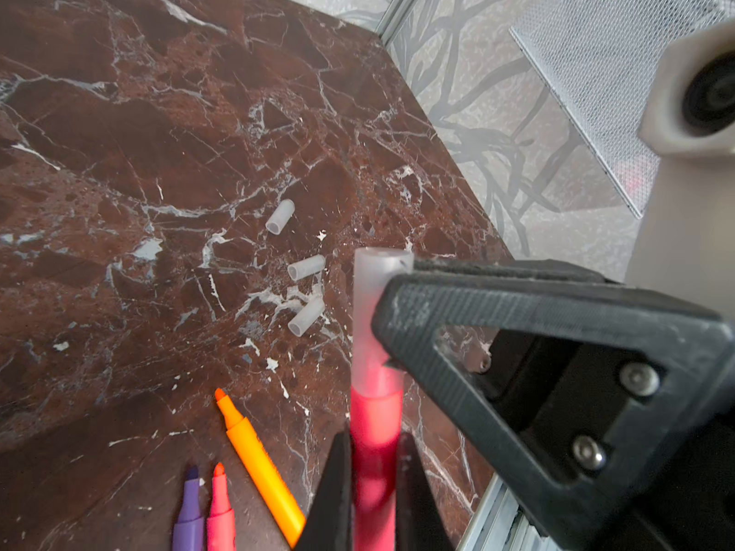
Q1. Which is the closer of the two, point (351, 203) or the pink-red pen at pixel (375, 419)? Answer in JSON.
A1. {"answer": "pink-red pen at pixel (375, 419)"}

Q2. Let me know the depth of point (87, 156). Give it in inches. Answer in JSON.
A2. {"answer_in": 9.5}

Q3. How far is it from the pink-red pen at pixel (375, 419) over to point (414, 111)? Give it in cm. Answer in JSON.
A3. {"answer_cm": 64.1}

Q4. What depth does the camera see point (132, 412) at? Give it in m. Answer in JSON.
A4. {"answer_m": 0.195}

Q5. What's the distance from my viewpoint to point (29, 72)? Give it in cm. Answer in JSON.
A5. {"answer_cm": 24.1}

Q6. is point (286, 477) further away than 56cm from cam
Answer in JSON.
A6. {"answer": false}

